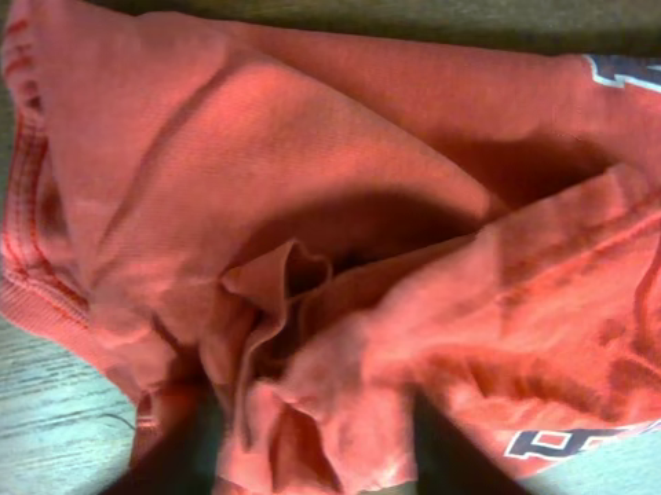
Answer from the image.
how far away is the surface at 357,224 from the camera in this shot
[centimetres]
About 10.9 centimetres.
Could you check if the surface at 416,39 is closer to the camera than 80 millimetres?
No
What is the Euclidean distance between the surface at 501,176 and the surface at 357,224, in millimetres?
They're about 46 millimetres apart.
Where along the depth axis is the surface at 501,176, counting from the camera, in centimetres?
Looks like 12.4 centimetres.
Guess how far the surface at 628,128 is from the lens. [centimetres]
Estimated at 12.7 centimetres.
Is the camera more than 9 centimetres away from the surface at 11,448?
Yes
